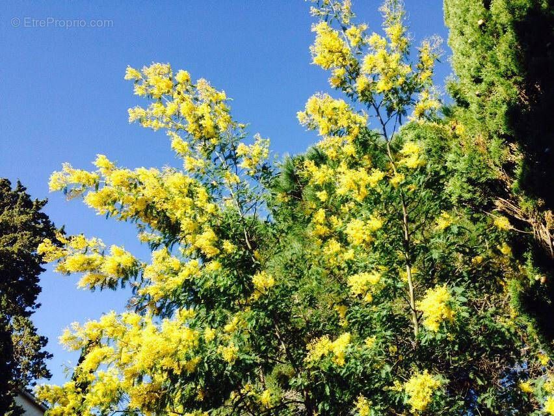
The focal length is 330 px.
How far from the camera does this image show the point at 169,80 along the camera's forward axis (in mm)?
4668

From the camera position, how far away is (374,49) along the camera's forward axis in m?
4.56

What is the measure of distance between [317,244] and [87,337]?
3057mm

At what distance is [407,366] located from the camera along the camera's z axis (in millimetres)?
3779

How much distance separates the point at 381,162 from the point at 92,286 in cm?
461

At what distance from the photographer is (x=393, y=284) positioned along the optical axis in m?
3.71

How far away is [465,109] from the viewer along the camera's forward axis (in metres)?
4.56

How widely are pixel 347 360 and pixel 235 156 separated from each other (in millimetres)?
2950

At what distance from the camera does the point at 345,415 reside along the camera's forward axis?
4316 millimetres

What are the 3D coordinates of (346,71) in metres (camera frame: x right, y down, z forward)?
(0.98, -1.93, 4.64)

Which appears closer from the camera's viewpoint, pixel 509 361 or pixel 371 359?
pixel 371 359

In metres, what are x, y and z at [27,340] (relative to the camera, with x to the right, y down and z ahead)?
(-7.98, 4.23, 10.51)

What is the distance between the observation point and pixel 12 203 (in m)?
12.9

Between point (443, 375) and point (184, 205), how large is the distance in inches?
132

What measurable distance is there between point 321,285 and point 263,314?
1.29 m

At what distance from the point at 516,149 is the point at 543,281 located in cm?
149

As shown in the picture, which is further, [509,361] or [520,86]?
[509,361]

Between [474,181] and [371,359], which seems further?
[474,181]

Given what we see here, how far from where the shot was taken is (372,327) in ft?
14.0

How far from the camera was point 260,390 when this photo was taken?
4.87 metres

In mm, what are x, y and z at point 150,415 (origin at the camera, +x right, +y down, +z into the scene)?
(-1395, 2285, 3623)
